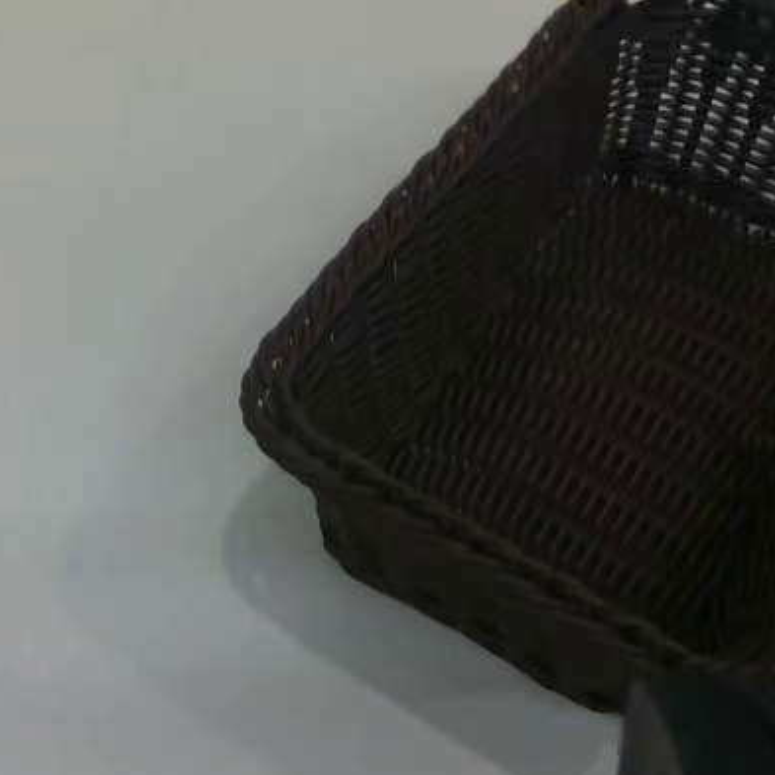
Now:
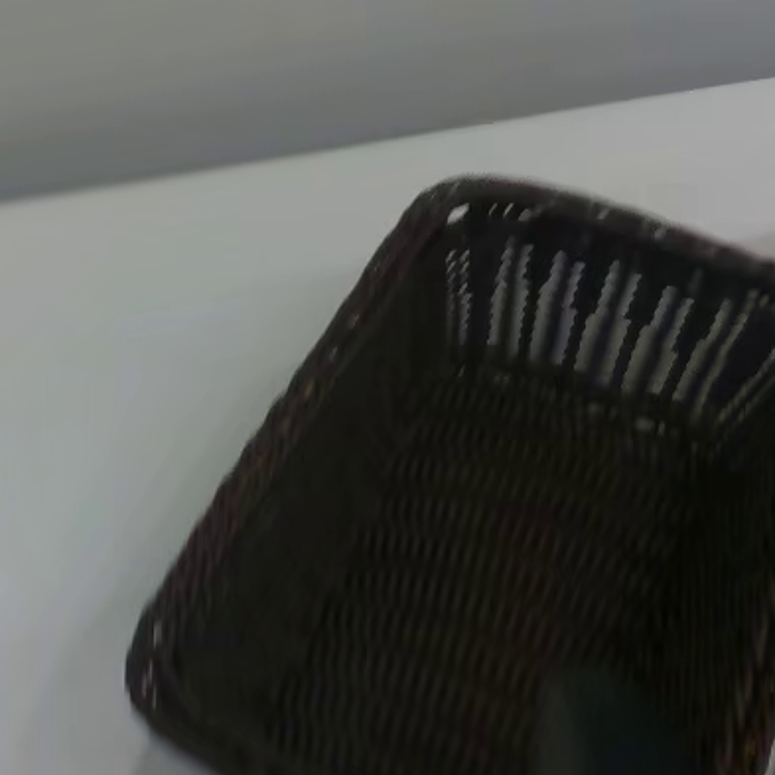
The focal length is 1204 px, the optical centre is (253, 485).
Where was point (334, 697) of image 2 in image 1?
[444, 473]
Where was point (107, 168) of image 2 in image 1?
out of view
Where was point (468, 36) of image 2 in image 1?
out of view
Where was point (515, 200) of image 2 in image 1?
out of view
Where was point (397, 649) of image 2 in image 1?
[515, 436]
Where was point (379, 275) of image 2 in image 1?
[549, 42]
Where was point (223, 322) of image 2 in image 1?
[371, 109]
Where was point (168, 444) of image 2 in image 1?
[301, 222]
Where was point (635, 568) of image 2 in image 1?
out of view
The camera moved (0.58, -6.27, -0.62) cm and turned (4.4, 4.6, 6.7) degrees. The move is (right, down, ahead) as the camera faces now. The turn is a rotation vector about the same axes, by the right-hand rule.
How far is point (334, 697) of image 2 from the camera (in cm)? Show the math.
In image 1: (444, 473)
Lens distortion: small
Corrected for the turn = (444, 473) rotated by (-4.4, -4.6, -6.7) degrees = (349, 549)
Disparity in y = 549 - 697 = -148 px
Pixels from centre = 549 - 485 = 64 px
Depth = (focal length · move down - pixels from centre · move ahead) / disparity = (1204 · (-6.27) - 64 · (-0.62)) / (-148) = (-7549.08 - (-39.68)) / (-148) = -7509.4 / (-148) = 50.7 cm
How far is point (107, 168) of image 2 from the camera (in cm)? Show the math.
In image 1: out of view, so can't triangulate
Depth by eye ≈ 80.1 cm
